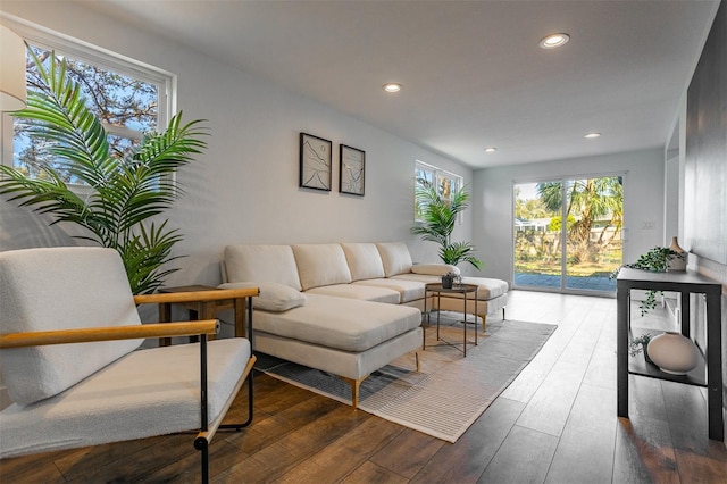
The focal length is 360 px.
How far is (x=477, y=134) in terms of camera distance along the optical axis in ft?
15.9

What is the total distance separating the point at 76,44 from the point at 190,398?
236 centimetres

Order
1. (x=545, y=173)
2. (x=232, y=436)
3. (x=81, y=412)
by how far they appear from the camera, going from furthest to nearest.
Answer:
(x=545, y=173) → (x=232, y=436) → (x=81, y=412)

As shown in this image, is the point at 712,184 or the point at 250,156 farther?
the point at 250,156

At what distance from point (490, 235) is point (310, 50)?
17.7ft

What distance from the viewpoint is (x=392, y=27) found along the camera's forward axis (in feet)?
7.70

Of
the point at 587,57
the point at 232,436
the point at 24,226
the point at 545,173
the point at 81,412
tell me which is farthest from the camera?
the point at 545,173

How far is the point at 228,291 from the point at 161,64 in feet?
6.06

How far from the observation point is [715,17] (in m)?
2.13

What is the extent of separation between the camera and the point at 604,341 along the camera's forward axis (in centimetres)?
324

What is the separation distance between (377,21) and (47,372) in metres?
2.40

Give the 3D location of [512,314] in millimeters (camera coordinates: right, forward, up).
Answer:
(1863, 4465, -899)

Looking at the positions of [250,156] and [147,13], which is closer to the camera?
[147,13]

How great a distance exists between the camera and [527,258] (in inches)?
262

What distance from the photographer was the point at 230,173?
297cm

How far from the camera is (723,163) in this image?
1833 millimetres

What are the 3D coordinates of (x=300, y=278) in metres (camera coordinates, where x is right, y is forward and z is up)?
(-0.57, 3.24, -0.33)

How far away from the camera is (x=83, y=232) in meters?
2.21

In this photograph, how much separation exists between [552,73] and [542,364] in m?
2.35

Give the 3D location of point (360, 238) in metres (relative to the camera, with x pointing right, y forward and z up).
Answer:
(-0.04, 4.43, 0.05)

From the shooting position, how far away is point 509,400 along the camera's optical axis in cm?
207

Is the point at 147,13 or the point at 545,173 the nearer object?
the point at 147,13

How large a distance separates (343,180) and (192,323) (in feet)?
10.1
